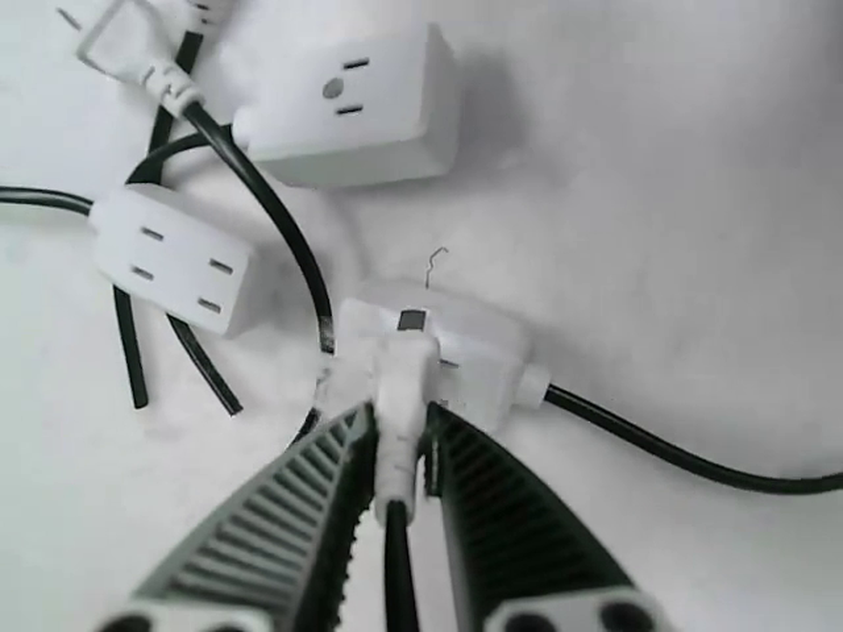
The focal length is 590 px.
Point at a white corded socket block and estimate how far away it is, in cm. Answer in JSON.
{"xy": [356, 112], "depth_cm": 13.7}
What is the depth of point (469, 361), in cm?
15.7
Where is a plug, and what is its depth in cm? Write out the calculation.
Position in the image: (162, 256)
Opposite edges: (91, 213), (267, 299)
Apparent size = sqrt((267 - 91)^2 + (299 - 213)^2) = 196 px
Physical size: about 5.7 cm
Depth = focal length * physical size / apparent size = 590 * 5.7 / 196 = 17.2 cm
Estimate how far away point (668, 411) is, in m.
0.158
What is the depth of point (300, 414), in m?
0.198
